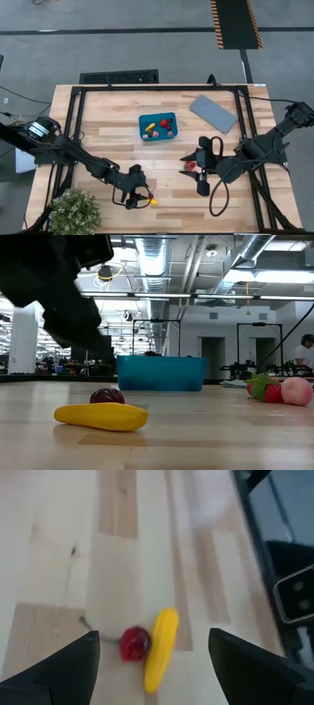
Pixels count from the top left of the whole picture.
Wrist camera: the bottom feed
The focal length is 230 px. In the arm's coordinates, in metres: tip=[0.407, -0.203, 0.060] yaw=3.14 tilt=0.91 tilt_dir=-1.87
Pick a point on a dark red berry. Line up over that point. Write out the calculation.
Dark red berry: pixel (135, 643)
Going straight down, the gripper lands at: (116, 666)
Offset right in the picture ≈ 0.007 m
Offset up in the picture ≈ 0.012 m
Picture right, in the arm's axes = (cos(yaw), sin(yaw)) = (cos(3.14), sin(3.14)) = (-1.000, 0.002)
Picture up, in the arm's axes = (-sin(yaw), cos(yaw)) = (-0.002, -1.000)
Move = offset right * picture right + offset up * picture up = 0.007 * (-1.000, 0.002) + 0.012 * (-0.002, -1.000) = (-0.007, -0.012) m
Goal = tip + move = (0.407, -0.203) + (-0.007, -0.012) = (0.400, -0.215) m
Distance to move = sqrt((-0.007)^2 + (-0.012)^2) = 0.014 m
Lined up before the move (within 0.02 m)? 0.014 < 0.02, so yes
